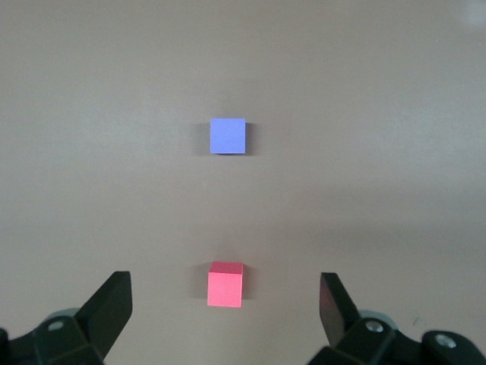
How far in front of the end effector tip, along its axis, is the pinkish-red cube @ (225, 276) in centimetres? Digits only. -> 39.2
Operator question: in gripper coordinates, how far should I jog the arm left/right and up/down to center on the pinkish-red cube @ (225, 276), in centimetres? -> left 2.7, down 16.1
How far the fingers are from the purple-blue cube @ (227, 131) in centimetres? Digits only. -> 41.3
